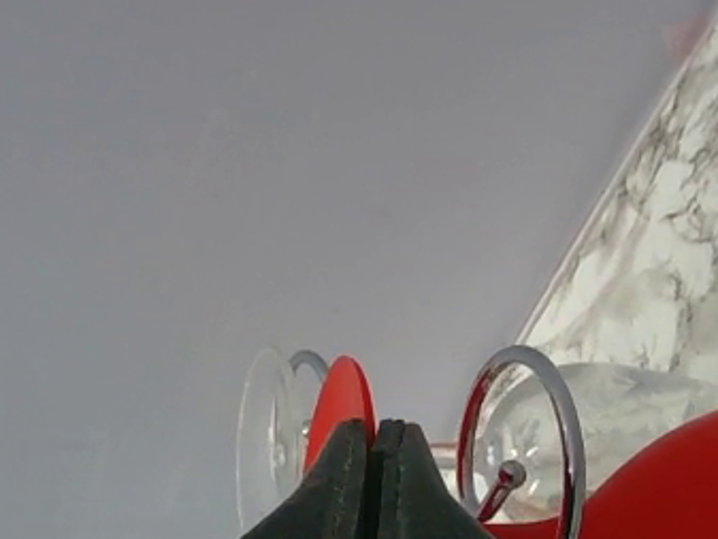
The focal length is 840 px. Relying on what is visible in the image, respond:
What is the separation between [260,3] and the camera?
0.468 m

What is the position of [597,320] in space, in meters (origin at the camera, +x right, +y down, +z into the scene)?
(0.177, 0.038, 0.610)

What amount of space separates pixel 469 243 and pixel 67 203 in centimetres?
28.0

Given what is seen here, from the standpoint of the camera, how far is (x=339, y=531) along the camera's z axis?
0.093m

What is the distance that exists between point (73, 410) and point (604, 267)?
0.398 meters

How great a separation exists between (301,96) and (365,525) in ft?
1.420

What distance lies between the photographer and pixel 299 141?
1.730ft

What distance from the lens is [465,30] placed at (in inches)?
20.35

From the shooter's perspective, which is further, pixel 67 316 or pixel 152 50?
pixel 67 316

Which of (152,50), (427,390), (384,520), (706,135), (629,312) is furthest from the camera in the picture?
(427,390)

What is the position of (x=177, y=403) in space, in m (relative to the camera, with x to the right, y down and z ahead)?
(-0.135, 0.101, 0.629)

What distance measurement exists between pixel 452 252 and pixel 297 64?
0.644 ft

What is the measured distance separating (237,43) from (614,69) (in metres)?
0.258

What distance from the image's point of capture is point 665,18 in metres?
0.556

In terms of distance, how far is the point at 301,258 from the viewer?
58.3cm

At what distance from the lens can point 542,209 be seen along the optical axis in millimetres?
626

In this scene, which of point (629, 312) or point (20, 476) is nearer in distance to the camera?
point (629, 312)

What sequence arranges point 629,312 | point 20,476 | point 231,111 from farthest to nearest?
1. point 20,476
2. point 629,312
3. point 231,111

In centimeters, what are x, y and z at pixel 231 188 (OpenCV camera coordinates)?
(-7.9, -5.0, 53.3)

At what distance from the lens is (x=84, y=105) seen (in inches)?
18.59

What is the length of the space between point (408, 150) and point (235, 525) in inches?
15.18

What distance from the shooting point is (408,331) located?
65.9 centimetres

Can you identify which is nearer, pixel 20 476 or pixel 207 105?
pixel 207 105
